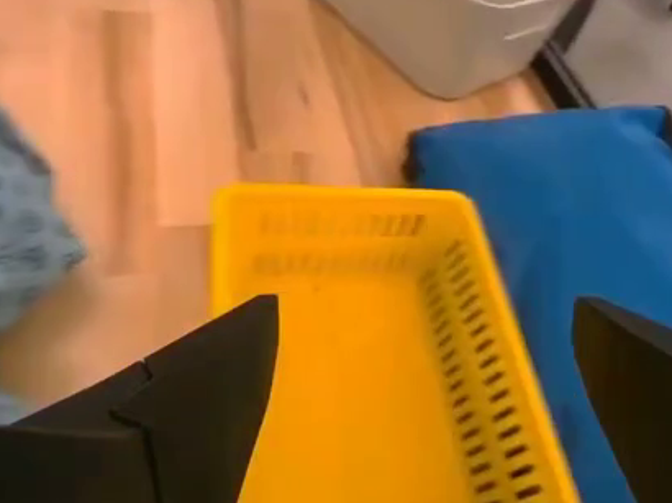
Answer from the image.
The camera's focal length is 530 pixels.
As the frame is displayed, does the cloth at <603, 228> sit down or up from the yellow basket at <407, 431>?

up

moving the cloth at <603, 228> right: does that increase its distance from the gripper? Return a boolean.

true

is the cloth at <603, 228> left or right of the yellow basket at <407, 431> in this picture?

right

